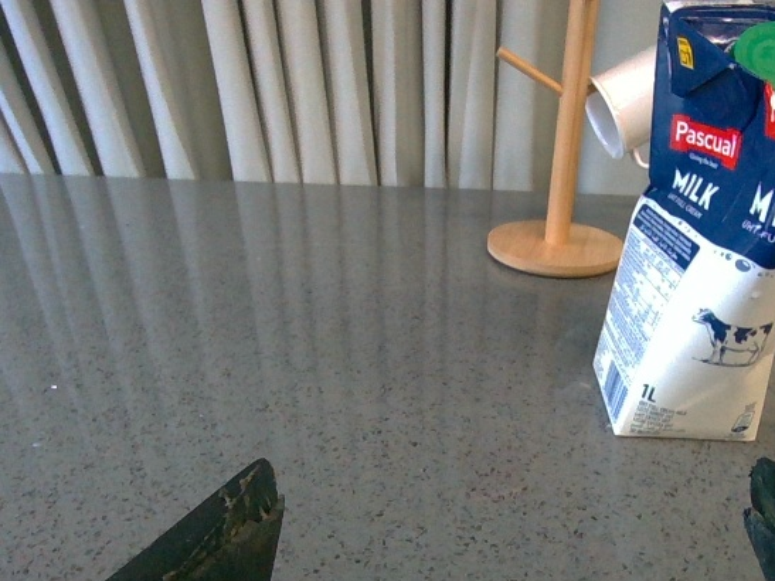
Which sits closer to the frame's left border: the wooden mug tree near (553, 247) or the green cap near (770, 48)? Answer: The wooden mug tree
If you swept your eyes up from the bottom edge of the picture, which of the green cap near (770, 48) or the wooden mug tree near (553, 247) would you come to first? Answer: The wooden mug tree
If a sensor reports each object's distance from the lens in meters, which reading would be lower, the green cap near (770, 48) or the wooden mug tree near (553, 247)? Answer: The green cap
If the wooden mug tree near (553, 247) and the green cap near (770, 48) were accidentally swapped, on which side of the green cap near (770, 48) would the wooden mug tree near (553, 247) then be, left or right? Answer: Right
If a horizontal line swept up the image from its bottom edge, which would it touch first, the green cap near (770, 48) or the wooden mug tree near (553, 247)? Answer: The wooden mug tree
